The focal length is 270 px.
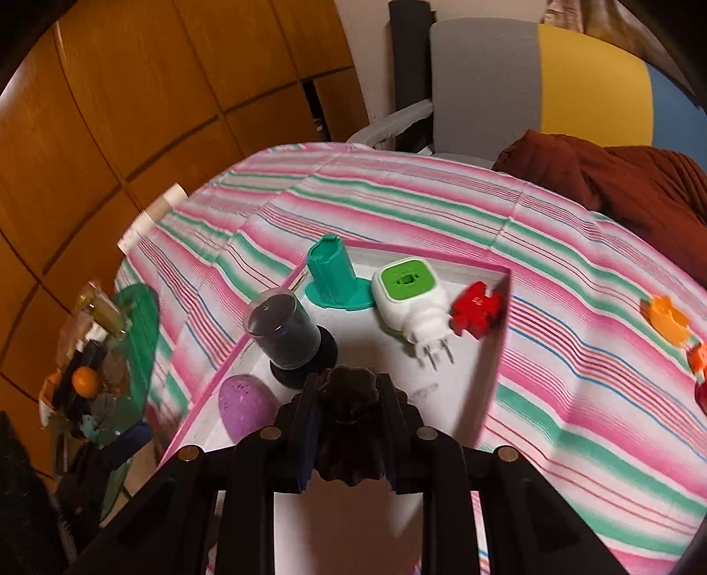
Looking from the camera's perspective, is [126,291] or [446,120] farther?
[446,120]

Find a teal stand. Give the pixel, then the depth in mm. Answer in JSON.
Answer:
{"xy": [332, 277], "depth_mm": 217}

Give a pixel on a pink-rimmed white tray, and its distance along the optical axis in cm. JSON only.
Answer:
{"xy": [495, 354], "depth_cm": 15.9}

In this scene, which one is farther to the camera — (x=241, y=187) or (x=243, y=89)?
(x=243, y=89)

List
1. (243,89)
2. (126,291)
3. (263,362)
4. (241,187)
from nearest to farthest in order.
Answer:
(263,362) < (126,291) < (241,187) < (243,89)

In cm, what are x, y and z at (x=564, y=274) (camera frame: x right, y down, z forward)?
(21.0, -3.3, 19.8)

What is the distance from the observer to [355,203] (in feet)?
1.136

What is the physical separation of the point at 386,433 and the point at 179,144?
90.8cm

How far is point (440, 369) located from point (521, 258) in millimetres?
142

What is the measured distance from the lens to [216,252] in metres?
0.372

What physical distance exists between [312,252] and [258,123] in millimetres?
876

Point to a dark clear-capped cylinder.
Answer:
[285,336]

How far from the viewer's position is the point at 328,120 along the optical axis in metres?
0.976

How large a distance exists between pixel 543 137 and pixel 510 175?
0.089 meters

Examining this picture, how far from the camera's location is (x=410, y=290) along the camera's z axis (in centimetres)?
18.0

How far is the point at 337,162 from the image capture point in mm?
455

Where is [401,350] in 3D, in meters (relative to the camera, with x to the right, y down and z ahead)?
(0.041, 0.031, 0.201)

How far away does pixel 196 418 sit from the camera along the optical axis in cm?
18.2

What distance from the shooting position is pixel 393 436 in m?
0.077

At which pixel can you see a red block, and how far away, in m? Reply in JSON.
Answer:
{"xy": [477, 310], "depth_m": 0.186}

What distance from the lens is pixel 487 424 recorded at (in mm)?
150
